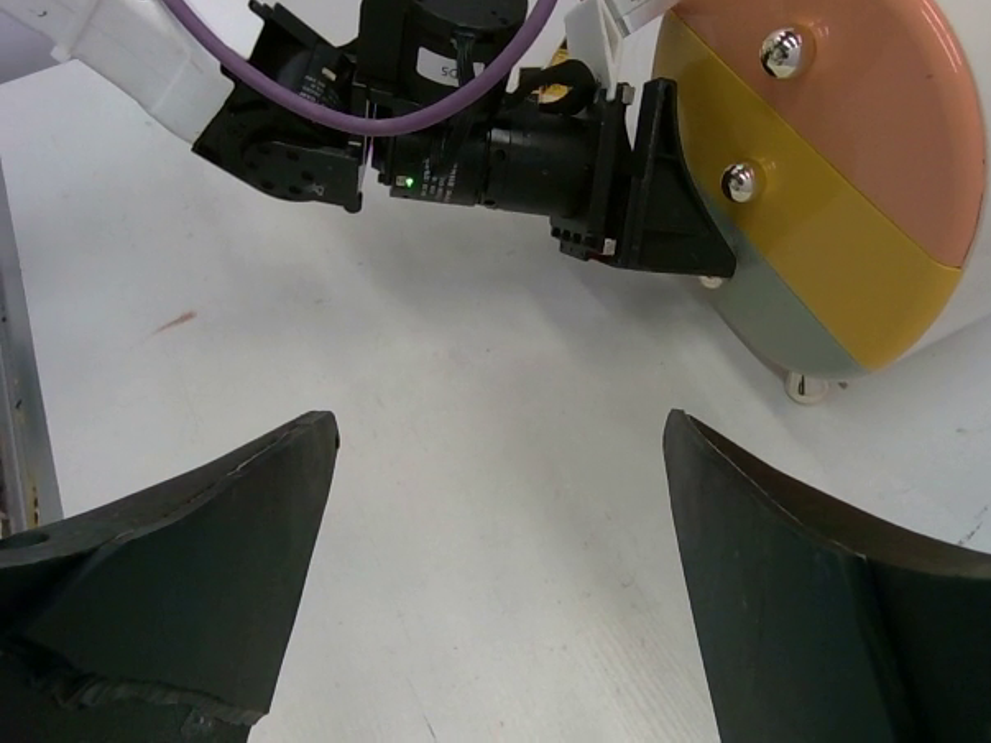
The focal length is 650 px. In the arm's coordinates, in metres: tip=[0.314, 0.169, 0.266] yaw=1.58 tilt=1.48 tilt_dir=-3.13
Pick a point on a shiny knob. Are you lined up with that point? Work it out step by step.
Shiny knob: at (783, 53)
Where the gripper would land if lowered straight down: (532, 639)
Gap right in the picture ≈ 0.115 m
Gap up in the picture ≈ 0.194 m
Picture right, in the arm's axes = (cos(yaw), sin(yaw)) = (cos(1.58), sin(1.58)) = (-0.009, 1.000)
Picture up, in the arm's axes = (-sin(yaw), cos(yaw)) = (-1.000, -0.009)
Move = gap right × picture right + gap up × picture up = 0.115 × (-0.009, 1.000) + 0.194 × (-1.000, -0.009) = (-0.195, 0.113) m
Goal = tip + move = (0.314, 0.169) + (-0.195, 0.113) = (0.119, 0.282) m
Distance to move = √((-0.195)² + 0.113²) = 0.225 m
Lined up (within 0.02 m)? 0.225 ≥ 0.02, so no
